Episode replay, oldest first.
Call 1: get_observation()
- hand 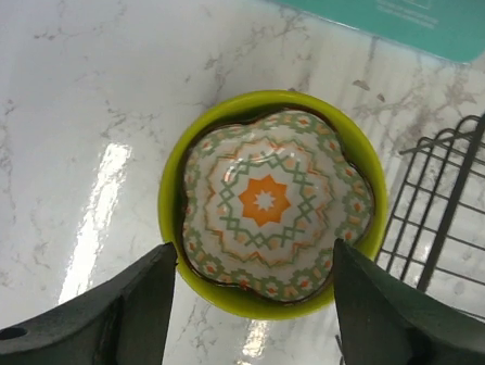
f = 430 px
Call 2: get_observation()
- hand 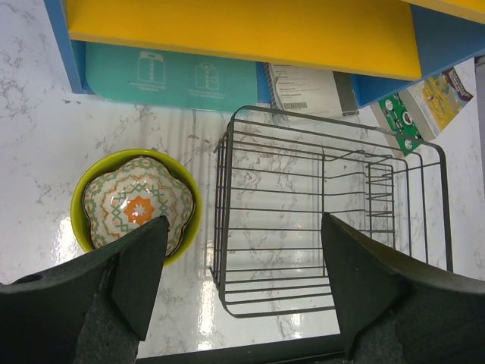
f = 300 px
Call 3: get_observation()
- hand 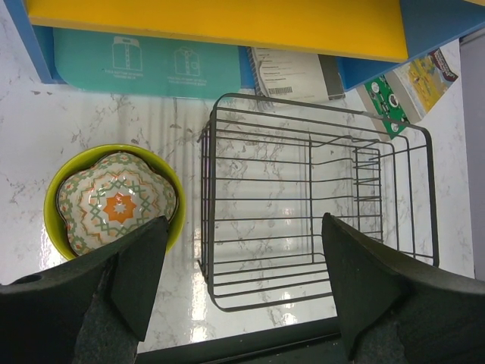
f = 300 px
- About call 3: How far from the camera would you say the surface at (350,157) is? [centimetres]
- 58.1 cm
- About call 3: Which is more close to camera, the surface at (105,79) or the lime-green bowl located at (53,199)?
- the lime-green bowl located at (53,199)
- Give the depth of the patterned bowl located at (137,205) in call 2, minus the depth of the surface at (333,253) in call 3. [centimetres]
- 17.6 cm
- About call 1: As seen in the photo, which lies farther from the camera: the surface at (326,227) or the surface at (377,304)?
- the surface at (326,227)
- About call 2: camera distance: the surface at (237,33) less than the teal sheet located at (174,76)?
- yes
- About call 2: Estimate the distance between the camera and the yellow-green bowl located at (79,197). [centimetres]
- 26.2 cm
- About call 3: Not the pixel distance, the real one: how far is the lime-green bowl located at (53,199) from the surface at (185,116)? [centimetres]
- 23.5 cm
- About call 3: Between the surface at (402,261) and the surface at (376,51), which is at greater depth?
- the surface at (376,51)
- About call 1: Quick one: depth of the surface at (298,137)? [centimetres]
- 23.3 cm
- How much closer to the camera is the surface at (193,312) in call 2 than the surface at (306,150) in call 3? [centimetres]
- 11.3 cm
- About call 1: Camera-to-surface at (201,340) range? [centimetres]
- 35.5 cm
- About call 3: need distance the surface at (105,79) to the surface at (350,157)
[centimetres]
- 44.4 cm
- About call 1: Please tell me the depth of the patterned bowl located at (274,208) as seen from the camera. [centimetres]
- 24.3 cm
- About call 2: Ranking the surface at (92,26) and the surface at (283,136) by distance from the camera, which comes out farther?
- the surface at (283,136)
